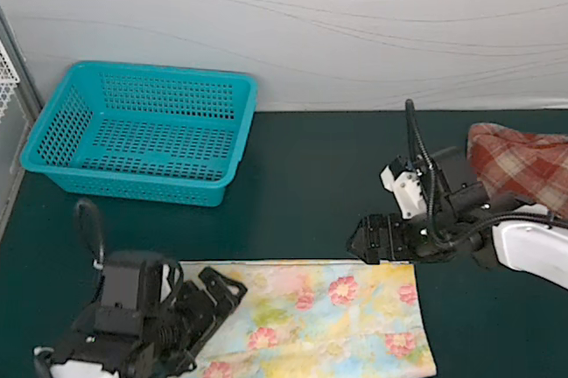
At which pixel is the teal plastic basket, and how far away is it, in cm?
(137, 133), 120.5 cm
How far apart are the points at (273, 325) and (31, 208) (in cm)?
48.3
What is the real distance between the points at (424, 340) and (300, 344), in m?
0.178
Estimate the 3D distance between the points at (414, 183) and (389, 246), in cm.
10.2
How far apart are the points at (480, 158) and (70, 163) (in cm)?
72.6
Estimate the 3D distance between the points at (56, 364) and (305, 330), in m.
0.408
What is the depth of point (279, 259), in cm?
100.8
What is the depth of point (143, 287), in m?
0.685
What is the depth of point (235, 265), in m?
1.003
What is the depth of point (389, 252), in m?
0.840
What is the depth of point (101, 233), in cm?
68.2
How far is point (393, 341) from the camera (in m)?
0.922
